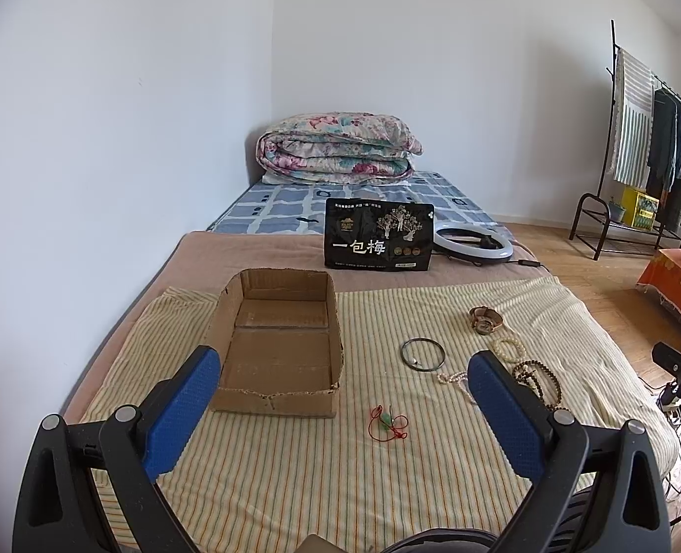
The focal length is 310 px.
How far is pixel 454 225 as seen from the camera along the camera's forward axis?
34.81 inches

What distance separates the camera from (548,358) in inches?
16.71

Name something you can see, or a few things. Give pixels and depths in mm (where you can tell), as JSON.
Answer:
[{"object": "folded quilt", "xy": [339, 148], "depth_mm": 1280}, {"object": "open cardboard box", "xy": [280, 344], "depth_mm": 456}, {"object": "striped blanket", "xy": [290, 472], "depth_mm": 286}, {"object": "dark bangle", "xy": [422, 354]}, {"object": "red cord pendant", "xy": [387, 421]}, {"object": "black printed bag", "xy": [379, 240], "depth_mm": 649}]

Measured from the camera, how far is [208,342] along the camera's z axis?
0.375 meters

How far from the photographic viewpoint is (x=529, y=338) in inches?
18.43

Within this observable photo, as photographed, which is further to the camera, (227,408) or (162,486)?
(227,408)

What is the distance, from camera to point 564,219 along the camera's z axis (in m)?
1.930

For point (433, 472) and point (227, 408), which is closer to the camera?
point (433, 472)

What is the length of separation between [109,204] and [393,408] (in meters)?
0.581

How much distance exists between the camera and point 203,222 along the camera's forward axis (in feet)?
2.897

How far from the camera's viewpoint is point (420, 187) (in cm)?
141.2

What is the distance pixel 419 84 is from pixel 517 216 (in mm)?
1175

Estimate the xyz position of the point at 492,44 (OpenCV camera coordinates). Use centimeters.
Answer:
(96.5, -145.2, 133.1)

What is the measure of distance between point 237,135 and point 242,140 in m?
0.056

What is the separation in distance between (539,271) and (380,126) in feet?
2.961

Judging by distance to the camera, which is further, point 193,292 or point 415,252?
point 415,252

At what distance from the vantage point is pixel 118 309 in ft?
1.569

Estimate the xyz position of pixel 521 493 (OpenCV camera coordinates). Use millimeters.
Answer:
(208, 255, 238)
